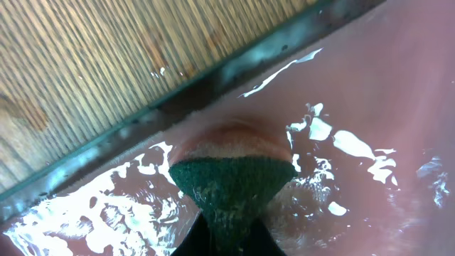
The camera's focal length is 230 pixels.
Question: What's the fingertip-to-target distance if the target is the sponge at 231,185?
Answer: Approx. 2.5 centimetres.

